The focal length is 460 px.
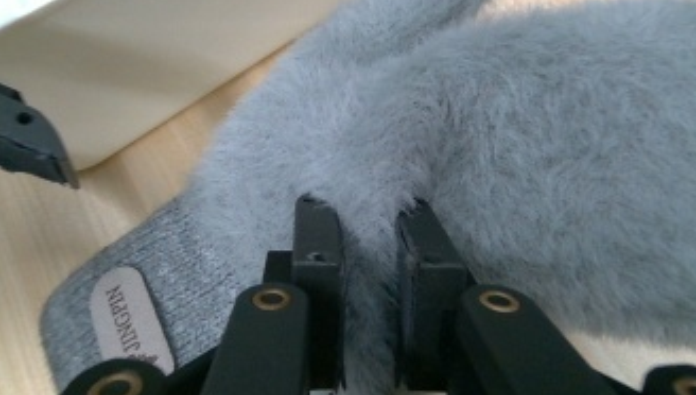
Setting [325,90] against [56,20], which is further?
[56,20]

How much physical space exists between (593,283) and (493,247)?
0.85 inches

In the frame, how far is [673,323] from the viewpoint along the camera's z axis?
0.097 m

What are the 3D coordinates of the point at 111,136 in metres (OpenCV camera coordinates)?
(-0.108, -0.028, 0.202)

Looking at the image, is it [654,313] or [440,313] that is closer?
[440,313]

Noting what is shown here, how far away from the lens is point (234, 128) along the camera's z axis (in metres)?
0.100

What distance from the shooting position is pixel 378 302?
0.085m

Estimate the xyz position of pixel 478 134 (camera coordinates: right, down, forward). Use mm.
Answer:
(25, -12, 90)

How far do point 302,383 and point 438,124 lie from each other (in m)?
0.056

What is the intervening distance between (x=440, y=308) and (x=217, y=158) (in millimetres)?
56

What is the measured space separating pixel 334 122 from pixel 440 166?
22 millimetres

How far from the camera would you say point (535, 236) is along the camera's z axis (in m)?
0.095

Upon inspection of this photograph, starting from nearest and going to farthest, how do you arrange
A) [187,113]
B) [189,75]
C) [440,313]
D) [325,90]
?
[440,313], [325,90], [189,75], [187,113]

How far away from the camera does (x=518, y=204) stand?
9.3 centimetres

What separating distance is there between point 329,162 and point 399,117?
0.052 ft

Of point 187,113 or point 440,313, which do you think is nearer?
point 440,313

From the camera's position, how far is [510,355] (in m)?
0.057

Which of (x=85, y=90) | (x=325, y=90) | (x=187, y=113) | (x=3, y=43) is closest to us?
(x=325, y=90)

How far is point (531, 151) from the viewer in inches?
3.56

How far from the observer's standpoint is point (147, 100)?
0.644ft

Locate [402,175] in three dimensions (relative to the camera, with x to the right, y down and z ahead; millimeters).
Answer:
(10, -4, 86)

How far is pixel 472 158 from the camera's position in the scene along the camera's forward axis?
9.1 centimetres

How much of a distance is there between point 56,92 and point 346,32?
0.402ft
